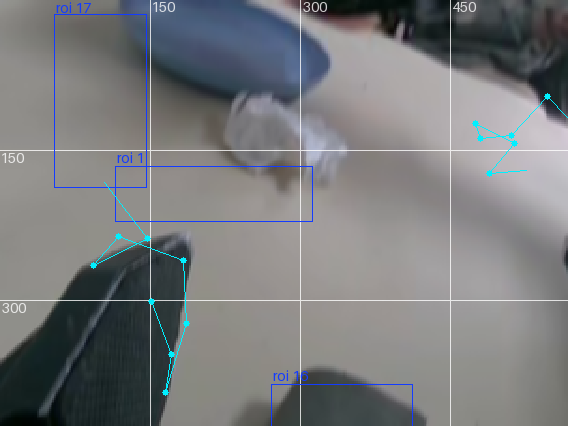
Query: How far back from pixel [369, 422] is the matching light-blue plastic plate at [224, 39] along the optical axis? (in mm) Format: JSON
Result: {"answer_mm": 323}
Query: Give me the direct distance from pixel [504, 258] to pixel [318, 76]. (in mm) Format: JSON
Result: {"answer_mm": 233}
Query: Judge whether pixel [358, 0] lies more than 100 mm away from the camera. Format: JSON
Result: {"answer": true}
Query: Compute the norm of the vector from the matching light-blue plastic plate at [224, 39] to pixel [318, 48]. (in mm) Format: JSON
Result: {"answer_mm": 91}
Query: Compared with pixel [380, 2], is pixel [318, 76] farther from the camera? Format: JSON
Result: {"answer": true}
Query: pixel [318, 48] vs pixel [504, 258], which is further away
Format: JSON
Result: {"answer": "pixel [318, 48]"}
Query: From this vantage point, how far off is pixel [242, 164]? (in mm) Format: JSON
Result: {"answer_mm": 371}
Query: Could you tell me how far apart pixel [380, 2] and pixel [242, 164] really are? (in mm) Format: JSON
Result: {"answer_mm": 149}
